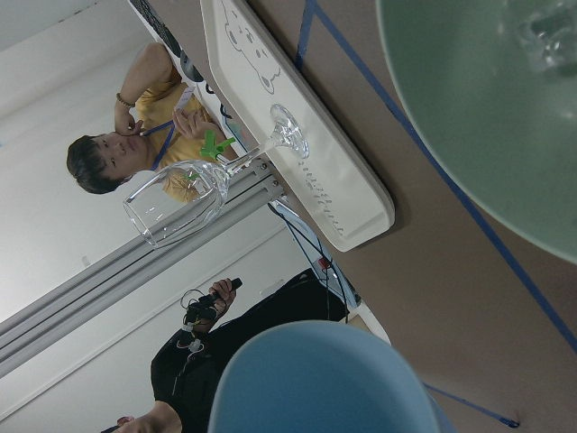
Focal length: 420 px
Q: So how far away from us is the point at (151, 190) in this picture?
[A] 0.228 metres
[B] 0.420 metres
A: B
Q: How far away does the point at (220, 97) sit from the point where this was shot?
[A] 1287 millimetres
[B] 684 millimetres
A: B
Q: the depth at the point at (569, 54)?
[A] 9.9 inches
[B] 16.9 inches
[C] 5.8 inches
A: C
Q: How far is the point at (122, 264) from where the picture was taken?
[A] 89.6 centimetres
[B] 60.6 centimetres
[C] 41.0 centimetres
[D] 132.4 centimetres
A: B
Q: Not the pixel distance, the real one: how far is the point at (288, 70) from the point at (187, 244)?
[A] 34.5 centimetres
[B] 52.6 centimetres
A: A
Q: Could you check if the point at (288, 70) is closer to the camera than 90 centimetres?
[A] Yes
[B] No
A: A
